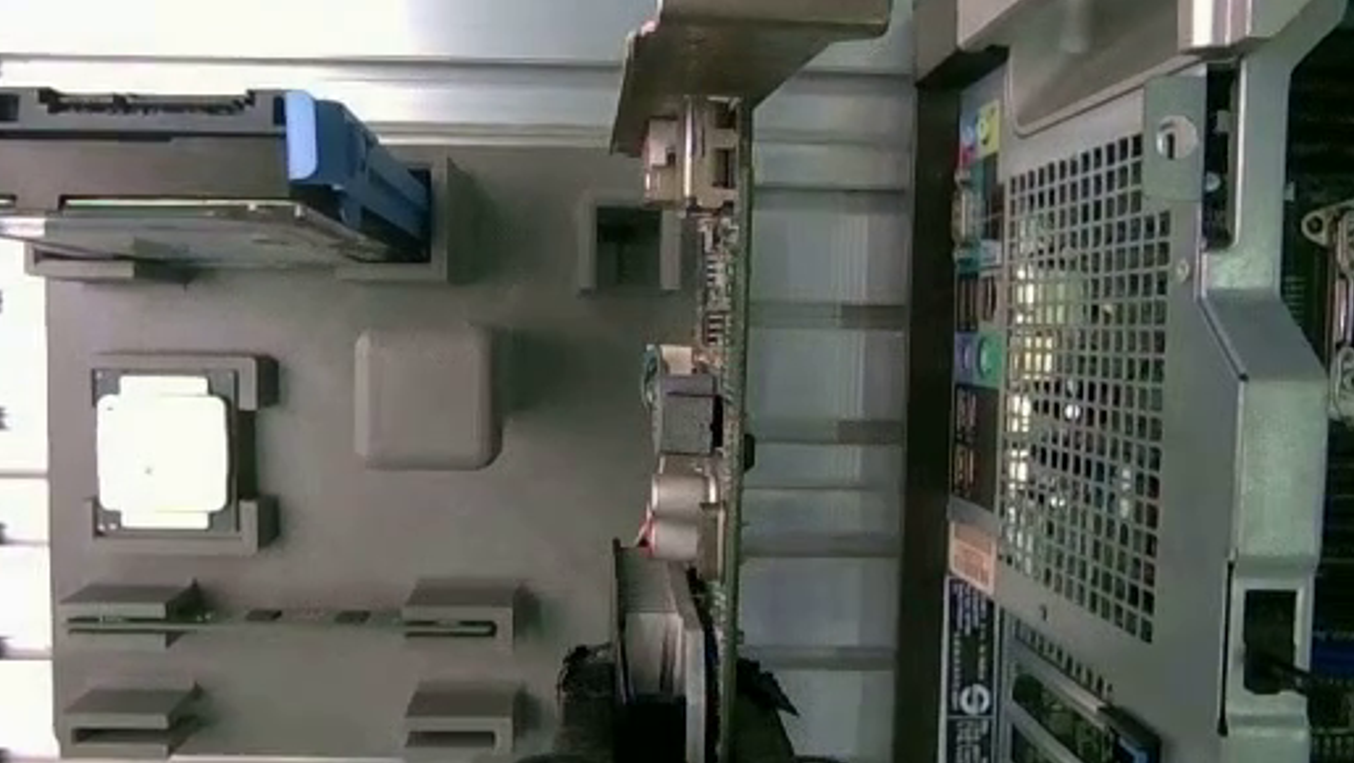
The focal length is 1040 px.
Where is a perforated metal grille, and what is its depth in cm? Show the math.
Location: (1087, 251)
Edges: (1077, 604), (1090, 149)
Span in the image = √((1090 - 1077)² + (604 - 149)²) = 455 px
Real span ≈ 11.1 cm
Depth = focal length · real span / span in the image = 1040 · 11.1 / 455 = 25.4 cm
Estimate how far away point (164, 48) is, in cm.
35.1
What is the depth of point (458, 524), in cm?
35.3
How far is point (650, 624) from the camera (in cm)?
14.1
